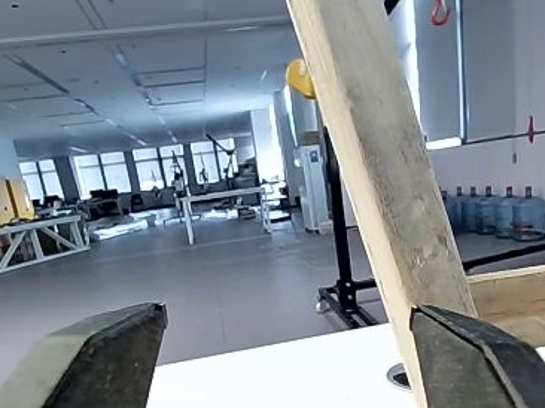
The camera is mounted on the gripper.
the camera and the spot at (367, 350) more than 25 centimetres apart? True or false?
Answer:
True.
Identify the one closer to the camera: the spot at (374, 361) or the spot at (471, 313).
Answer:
spot at (471, 313)
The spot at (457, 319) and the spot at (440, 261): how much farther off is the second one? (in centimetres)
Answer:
4.0
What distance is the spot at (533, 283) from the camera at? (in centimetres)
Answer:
13.1
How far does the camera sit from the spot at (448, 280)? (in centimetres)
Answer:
12.0
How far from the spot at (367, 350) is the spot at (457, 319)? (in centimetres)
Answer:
36.6
